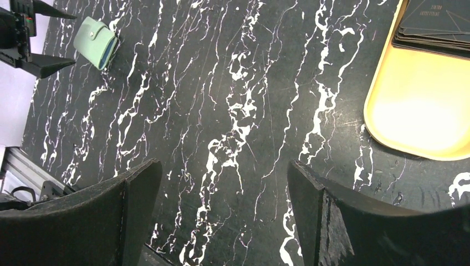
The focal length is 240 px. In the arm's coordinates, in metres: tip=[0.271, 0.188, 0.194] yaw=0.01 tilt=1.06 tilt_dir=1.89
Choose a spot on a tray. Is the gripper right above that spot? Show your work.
Tray: at (417, 106)
Spot straight below the gripper: (294, 162)
Offset right in the image ≈ 0.133 m
Offset up in the image ≈ 0.058 m
Image right, in the arm's axes = (cos(yaw), sin(yaw)) = (cos(0.01), sin(0.01)) = (1.000, 0.010)
Image up, in the arm's axes = (-sin(yaw), cos(yaw)) = (-0.010, 1.000)
Move = offset right × image right + offset up × image up = 0.133 × (1.000, 0.010) + 0.058 × (-0.010, 1.000) = (0.132, 0.059) m
New position = tip + move = (0.271, 0.188) + (0.132, 0.059) = (0.403, 0.247) m
Length of the move = √(0.132² + 0.059²) = 0.145 m
Lined up (within 0.02 m)? 0.145 ≥ 0.02, so no
